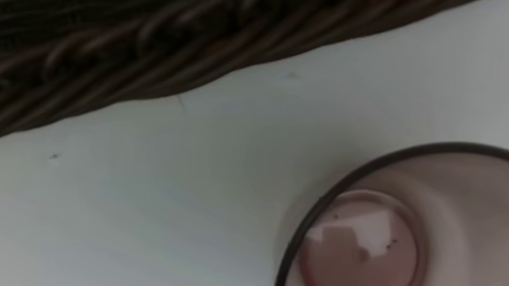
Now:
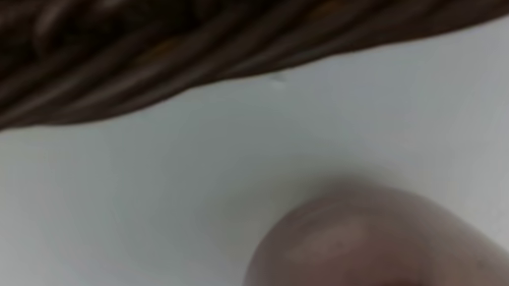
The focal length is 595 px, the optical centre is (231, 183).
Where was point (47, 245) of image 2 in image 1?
[113, 218]
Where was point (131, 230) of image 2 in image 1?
[177, 205]
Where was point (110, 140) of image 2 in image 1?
[159, 136]
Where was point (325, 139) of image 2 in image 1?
[324, 130]
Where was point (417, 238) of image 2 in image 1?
[400, 206]
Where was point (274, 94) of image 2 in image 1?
[283, 98]
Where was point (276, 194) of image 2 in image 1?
[287, 174]
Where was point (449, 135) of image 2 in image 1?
[420, 124]
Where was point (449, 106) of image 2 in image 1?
[419, 102]
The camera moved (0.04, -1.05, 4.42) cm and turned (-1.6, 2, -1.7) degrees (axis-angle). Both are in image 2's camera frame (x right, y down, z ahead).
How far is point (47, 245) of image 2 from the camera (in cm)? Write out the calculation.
Same point in image 1: (113, 218)
Lens distortion: small
Without the rotation = (113, 218) rotated by (1.6, -2, 1.7) degrees = (91, 198)
Shift in y = 198 − 245 = -47 px
Pixels from centre = 198 − 183 = 15 px
Depth = (focal length × move down − pixels from centre × move ahead) / shift = (595 × (-1.05) − 15 × 4.42) / (-47) = (-624.75 − 66.3) / (-47) = -691.05 / (-47) = 14.7 cm
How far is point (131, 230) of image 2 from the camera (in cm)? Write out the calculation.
Same point in image 1: (177, 205)
Lens distortion: small
Without the rotation = (177, 205) rotated by (1.6, -2, 1.7) degrees = (156, 187)
Shift in y = 187 − 230 = -43 px
Pixels from centre = 187 − 183 = 4 px
Depth = (focal length × move down − pixels from centre × move ahead) / shift = (595 × (-1.05) − 4 × 4.42) / (-43) = (-624.75 − 17.68) / (-43) = -642.43 / (-43) = 14.9 cm
